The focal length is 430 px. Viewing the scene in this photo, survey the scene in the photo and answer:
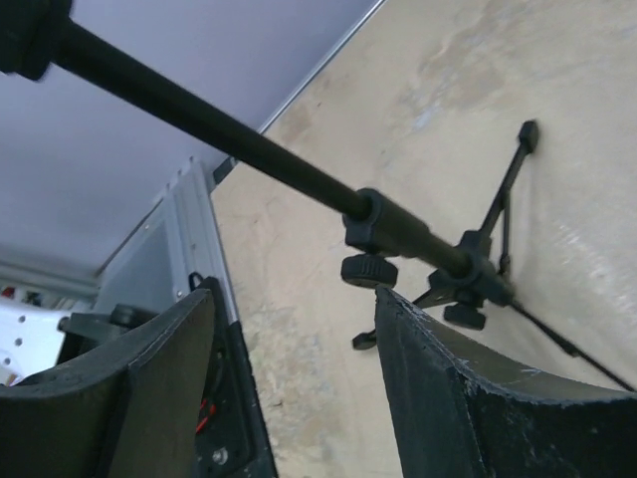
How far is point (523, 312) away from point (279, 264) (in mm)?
228

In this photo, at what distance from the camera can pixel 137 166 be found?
57.3cm

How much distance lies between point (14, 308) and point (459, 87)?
1.310 ft

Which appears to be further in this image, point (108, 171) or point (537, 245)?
point (108, 171)

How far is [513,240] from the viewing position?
284mm

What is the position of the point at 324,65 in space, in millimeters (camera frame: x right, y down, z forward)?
(6, -192, 482)

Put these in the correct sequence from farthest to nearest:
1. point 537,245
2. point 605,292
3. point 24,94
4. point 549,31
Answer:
point 24,94 > point 549,31 > point 537,245 > point 605,292

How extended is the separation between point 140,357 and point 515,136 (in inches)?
11.65

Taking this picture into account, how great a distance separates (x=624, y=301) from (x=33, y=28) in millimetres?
278

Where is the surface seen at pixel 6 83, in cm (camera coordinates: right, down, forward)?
(-33.2, -16.6, 44.0)

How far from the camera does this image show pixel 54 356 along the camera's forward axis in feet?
1.05

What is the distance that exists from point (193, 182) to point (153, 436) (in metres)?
0.53

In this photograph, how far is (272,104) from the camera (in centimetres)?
55.4

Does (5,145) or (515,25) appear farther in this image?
(5,145)

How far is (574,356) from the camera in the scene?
0.794 feet

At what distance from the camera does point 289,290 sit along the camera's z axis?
405 mm

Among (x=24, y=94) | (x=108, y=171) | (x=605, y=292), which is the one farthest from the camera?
(x=108, y=171)

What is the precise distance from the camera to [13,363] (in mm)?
322

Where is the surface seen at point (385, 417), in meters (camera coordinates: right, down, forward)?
(0.047, 0.125, 0.303)

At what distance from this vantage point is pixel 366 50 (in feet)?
1.43

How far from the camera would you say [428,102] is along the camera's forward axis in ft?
1.20

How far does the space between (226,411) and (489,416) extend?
0.37m

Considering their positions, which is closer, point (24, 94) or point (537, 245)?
point (537, 245)
